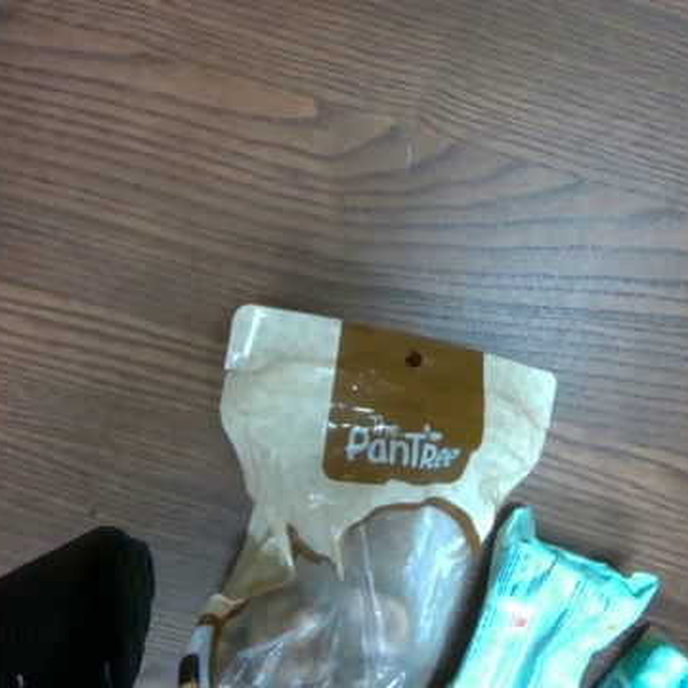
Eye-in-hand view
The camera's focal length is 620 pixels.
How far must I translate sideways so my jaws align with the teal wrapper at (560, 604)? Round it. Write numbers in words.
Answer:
six centimetres to the right
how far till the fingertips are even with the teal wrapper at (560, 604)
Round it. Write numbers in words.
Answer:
thirteen centimetres
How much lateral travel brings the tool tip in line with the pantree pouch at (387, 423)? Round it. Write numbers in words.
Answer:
two centimetres to the left
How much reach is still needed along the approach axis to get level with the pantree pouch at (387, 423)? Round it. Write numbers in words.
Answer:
fourteen centimetres
